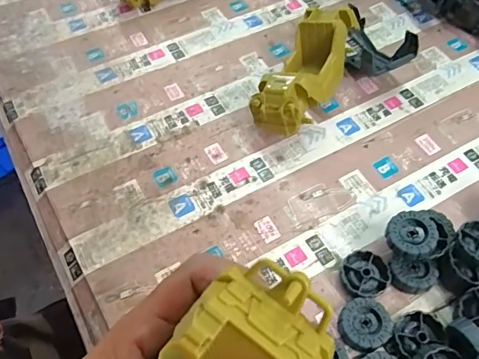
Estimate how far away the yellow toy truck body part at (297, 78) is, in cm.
45.1
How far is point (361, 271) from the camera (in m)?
0.362
